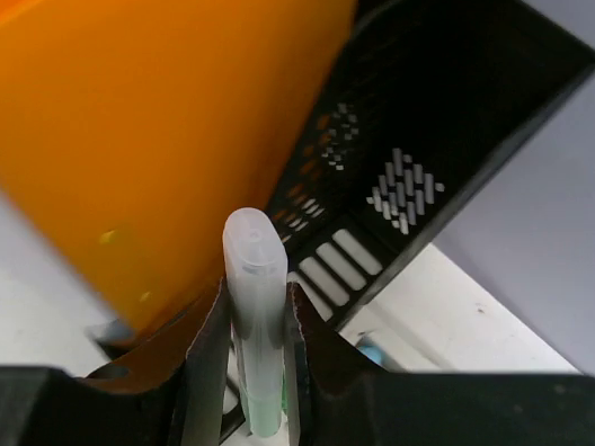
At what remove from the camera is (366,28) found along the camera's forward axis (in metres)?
0.211

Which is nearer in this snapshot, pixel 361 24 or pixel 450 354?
pixel 361 24

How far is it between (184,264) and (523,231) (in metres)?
0.286

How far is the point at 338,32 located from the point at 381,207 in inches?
6.76

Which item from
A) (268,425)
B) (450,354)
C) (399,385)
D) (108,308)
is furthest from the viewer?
(450,354)

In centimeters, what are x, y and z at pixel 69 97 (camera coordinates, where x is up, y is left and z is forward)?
(4.2, 7.6, 14.4)

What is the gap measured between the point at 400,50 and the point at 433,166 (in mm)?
99

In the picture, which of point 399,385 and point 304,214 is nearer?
point 399,385

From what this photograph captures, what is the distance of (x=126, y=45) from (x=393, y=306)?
1.140ft

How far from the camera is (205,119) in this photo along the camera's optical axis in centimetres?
21.6

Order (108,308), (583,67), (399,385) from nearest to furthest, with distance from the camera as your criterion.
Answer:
1. (399,385)
2. (583,67)
3. (108,308)

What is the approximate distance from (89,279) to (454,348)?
33.7cm

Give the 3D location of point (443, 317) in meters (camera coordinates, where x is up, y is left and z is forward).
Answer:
(-0.092, -0.142, 0.433)

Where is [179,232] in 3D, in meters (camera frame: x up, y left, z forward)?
(-0.006, 0.071, 0.262)

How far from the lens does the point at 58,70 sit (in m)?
0.136

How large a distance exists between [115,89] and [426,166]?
234 millimetres

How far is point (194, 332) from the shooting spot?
0.097m

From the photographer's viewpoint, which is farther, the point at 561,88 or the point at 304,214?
the point at 304,214

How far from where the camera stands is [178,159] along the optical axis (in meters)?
0.216

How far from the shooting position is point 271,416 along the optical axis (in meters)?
0.182

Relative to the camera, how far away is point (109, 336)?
28.0cm

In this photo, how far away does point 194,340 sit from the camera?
0.093m

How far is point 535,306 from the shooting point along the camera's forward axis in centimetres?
42.3
